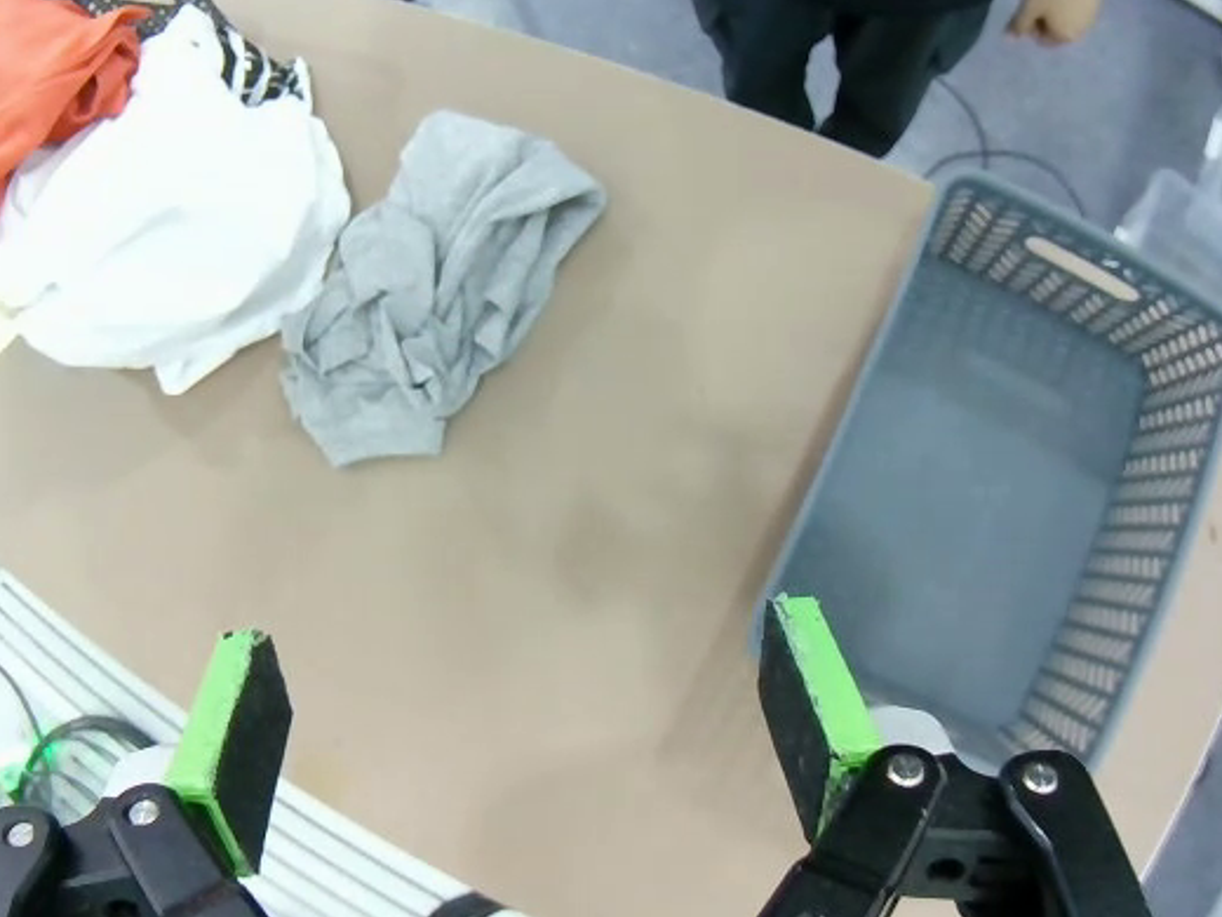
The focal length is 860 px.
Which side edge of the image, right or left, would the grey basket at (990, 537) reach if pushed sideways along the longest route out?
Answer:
Left
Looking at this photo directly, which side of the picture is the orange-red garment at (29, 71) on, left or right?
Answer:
Left
